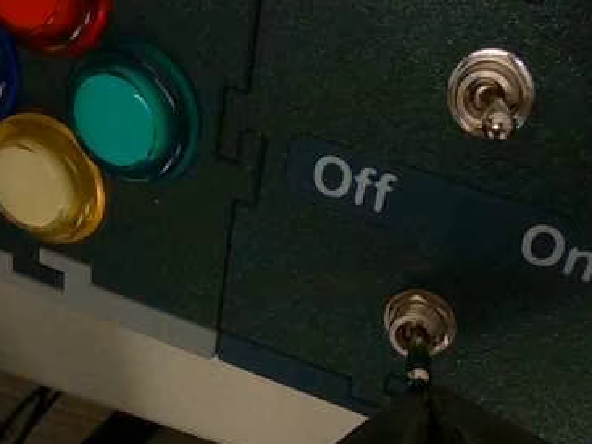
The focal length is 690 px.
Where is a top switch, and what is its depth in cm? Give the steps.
Location: (492, 92)
Edges: (490, 49), (490, 138)
Size in the image = 138 - 49 = 89 px
True size: about 1.6 cm
Depth = focal length * true size / size in the image = 690 * 1.6 / 89 = 12.4 cm
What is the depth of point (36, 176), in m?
0.160
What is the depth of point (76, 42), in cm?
14.7
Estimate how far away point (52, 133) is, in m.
0.159
